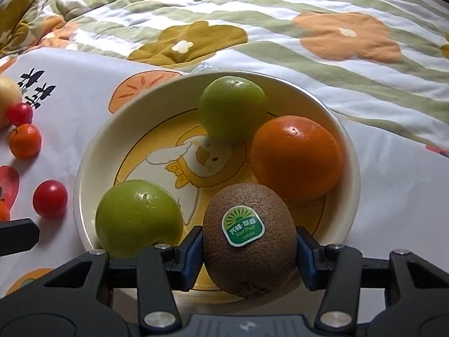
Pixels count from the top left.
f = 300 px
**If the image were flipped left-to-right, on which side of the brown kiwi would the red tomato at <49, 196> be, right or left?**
Right.

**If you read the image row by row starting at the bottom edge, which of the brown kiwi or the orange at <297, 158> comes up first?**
The brown kiwi.

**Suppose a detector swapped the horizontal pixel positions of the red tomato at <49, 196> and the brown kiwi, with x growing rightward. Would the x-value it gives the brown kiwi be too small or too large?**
Too small.

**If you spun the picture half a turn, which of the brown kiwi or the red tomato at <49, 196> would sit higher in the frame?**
The brown kiwi.

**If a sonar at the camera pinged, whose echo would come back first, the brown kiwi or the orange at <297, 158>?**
The brown kiwi.

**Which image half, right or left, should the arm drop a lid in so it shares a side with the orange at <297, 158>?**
Right.

